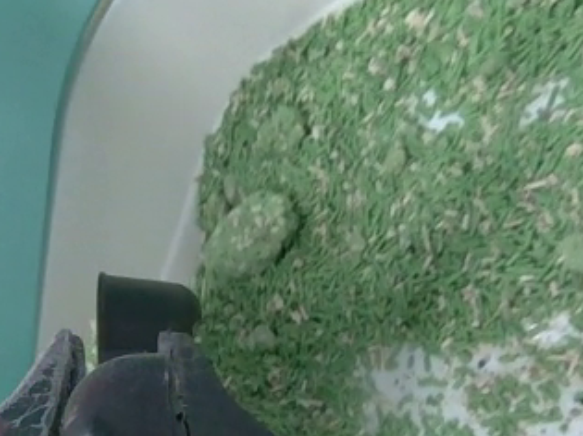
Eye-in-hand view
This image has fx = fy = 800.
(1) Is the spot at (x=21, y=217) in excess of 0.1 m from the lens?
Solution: Yes.
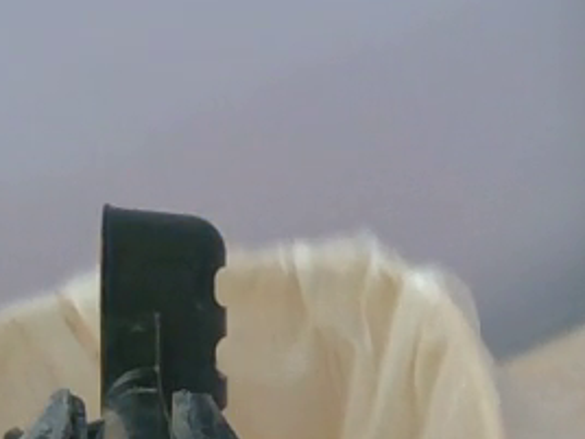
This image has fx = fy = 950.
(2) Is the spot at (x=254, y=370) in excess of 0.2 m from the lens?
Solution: Yes.
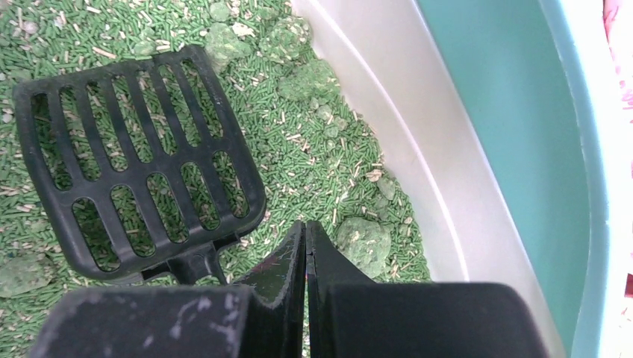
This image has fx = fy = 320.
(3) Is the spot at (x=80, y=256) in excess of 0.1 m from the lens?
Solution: Yes.
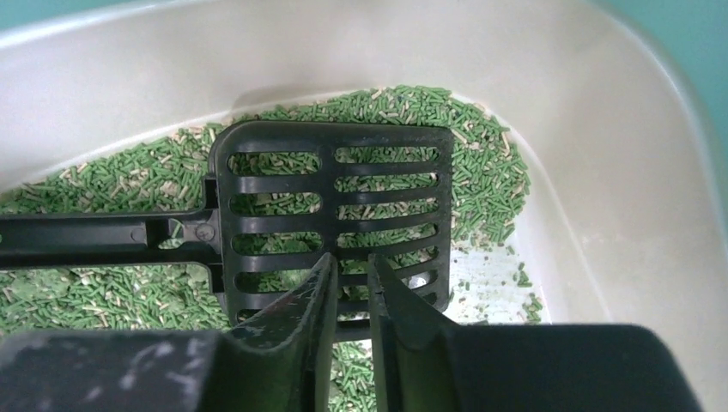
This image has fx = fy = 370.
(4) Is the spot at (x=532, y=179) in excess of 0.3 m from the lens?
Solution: No.
